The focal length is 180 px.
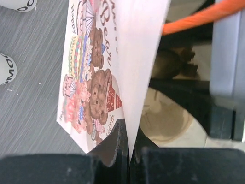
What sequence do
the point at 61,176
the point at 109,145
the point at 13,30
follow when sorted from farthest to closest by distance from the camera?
the point at 13,30 > the point at 109,145 > the point at 61,176

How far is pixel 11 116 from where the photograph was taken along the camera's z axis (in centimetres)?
40.6

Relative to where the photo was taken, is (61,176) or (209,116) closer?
(61,176)

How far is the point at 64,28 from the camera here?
379 mm

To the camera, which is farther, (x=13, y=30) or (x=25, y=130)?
(x=25, y=130)

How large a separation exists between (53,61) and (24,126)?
15.9cm

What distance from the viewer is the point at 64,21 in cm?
37.8

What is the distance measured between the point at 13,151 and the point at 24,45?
239mm

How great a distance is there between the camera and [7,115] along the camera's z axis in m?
0.41

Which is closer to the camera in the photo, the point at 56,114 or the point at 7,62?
the point at 7,62

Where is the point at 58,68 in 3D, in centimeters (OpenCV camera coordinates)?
(-13.5, -4.9, 38.9)

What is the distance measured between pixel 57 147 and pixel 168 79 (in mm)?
331

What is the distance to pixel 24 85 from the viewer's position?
1.301ft

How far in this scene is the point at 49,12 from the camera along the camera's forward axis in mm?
377

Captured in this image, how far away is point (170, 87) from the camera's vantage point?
15.5cm

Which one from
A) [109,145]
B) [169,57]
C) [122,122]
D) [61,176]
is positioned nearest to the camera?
[61,176]

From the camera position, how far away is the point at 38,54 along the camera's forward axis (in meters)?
0.39

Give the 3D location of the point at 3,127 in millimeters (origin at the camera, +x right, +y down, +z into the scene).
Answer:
(-266, 80, 410)

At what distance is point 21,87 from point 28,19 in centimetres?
14.2

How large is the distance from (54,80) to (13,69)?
0.08 m

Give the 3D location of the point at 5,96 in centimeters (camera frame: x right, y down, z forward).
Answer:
(-25.4, 0.9, 40.1)

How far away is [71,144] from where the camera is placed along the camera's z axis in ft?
1.34

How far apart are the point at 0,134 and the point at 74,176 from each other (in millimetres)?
471
